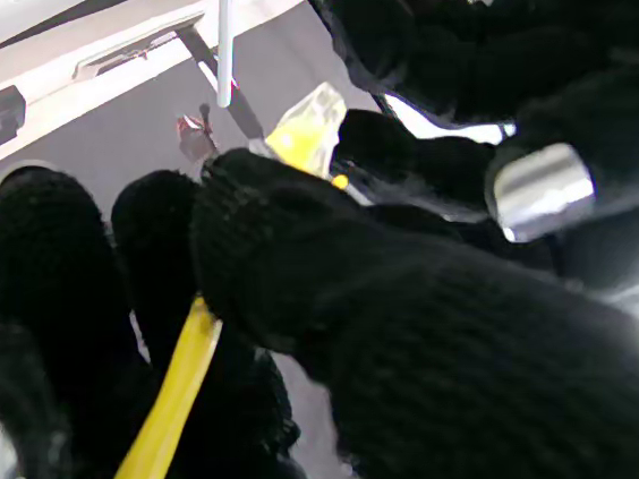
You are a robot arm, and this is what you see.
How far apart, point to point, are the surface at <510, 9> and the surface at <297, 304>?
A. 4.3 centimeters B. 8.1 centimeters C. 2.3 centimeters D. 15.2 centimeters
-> D.
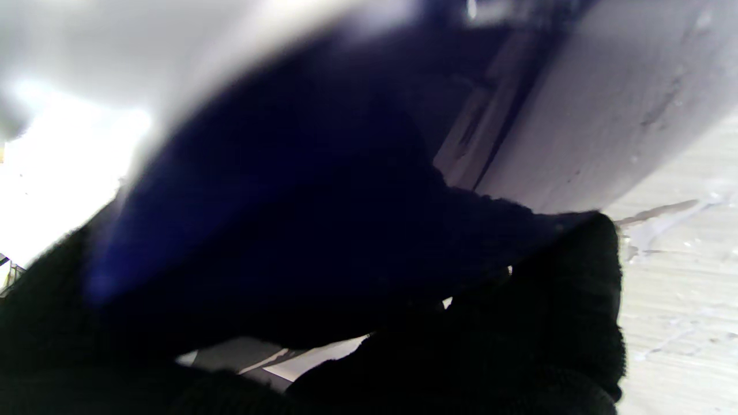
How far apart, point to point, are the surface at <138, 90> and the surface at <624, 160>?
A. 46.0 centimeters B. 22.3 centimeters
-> B.
